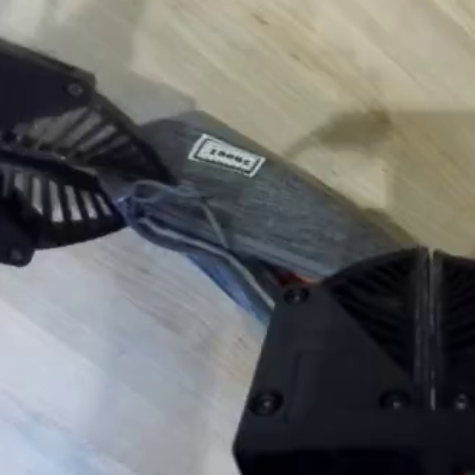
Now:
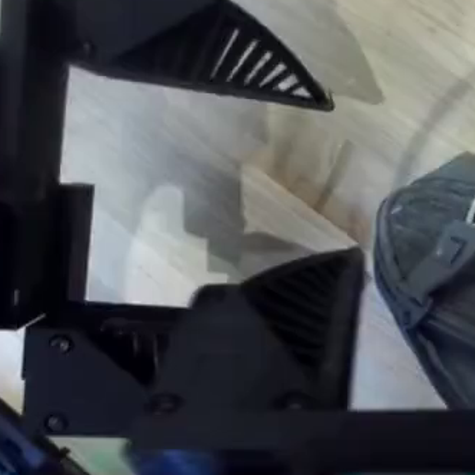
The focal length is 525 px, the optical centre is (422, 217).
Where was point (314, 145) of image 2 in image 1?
hidden
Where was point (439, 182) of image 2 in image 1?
[168, 125]
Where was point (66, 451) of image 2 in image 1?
out of view
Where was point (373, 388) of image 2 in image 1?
[95, 321]
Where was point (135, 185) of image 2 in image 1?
out of view
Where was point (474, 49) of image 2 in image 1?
[210, 29]
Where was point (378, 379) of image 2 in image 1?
[100, 312]
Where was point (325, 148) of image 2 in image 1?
hidden
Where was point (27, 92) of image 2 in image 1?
out of view
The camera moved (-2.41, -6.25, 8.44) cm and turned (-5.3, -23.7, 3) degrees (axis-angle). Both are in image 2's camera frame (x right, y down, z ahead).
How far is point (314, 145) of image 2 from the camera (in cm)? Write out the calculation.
Match in image 1: hidden, so can't triangulate
Depth: about 29.0 cm
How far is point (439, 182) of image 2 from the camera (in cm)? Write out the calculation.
Match in image 1: (168, 125)
Lens distortion: small
With the camera's turn undone = (168, 125) rotated by (5.3, 23.7, -3) degrees = (395, 92)
Disparity in y = 92 - 182 = -90 px
Pixels from centre = 92 - 217 = -125 px
Depth = (focal length * move down - pixels from centre * move ahead) / disparity = (525 * (-6.25) - (-125) * 8.44) / (-90) = (-3281.25 - (-1055)) / (-90) = -2226.25 / (-90) = 24.7 cm
